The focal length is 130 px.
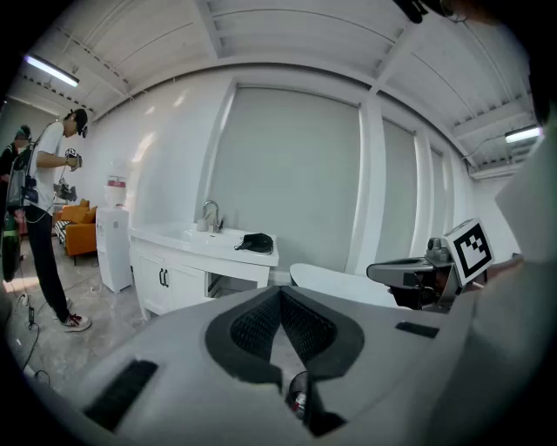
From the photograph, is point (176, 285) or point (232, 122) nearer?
point (176, 285)

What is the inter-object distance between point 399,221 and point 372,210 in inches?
24.27

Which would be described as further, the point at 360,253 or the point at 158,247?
the point at 360,253

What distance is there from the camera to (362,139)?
1.250 metres

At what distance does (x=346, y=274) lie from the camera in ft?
3.510

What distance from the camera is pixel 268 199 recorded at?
49.57 inches

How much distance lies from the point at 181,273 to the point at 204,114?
5.019 feet

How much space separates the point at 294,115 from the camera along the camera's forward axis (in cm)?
124.7

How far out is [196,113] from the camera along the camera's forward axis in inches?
41.67

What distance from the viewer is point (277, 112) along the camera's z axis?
124.1 centimetres

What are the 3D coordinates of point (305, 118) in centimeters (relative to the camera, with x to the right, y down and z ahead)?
(31.0, -116.9, 125.1)

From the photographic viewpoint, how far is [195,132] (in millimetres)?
1065

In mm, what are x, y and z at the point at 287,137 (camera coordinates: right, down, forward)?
(96, -899, 1251)

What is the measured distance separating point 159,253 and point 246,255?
550mm

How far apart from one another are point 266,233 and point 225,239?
15.96 inches

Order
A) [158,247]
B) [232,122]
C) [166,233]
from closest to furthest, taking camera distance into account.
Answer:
1. [158,247]
2. [166,233]
3. [232,122]

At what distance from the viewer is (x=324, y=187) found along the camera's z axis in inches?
50.15

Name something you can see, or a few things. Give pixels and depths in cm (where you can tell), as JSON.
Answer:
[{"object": "bag", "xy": [254, 244], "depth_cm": 82.0}, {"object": "standing person", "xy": [44, 219]}]
